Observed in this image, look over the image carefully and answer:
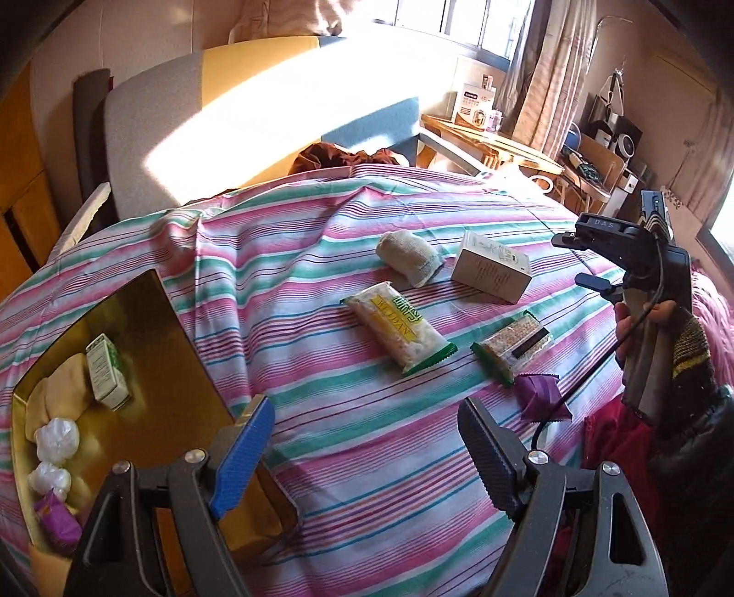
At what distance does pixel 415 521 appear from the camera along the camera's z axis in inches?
6.67

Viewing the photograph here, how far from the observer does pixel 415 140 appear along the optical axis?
88.8 cm

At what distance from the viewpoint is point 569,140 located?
1217mm

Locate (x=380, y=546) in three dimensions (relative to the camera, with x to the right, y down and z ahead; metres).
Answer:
(0.011, 0.162, 0.156)

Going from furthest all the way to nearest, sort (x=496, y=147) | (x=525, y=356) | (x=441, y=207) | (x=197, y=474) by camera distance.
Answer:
1. (x=496, y=147)
2. (x=441, y=207)
3. (x=525, y=356)
4. (x=197, y=474)

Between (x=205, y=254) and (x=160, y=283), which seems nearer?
(x=160, y=283)

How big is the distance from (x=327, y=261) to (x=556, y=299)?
33.8 cm

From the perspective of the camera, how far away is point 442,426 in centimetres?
22.4

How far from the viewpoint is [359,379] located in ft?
0.803

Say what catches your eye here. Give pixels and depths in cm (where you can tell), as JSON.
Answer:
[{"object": "striped bedspread", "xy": [321, 275], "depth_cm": 32.2}, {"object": "brown cloth", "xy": [340, 158], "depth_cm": 59.5}, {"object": "cracker pack", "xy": [513, 347], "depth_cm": 26.6}, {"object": "small green-white box", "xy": [107, 372]}, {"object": "purple wrapper", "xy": [542, 395], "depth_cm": 21.7}, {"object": "yellow-labelled snack pack", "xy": [400, 328], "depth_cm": 25.8}]

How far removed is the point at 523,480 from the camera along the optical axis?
0.215 feet

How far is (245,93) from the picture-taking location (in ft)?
1.952

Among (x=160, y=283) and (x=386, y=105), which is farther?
(x=386, y=105)

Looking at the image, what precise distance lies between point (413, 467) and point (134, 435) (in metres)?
0.251

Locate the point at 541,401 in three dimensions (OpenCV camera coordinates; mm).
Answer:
(161, 73, 214)

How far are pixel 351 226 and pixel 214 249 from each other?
0.192 m

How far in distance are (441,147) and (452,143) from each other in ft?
0.767

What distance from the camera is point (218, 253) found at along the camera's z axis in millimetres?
312
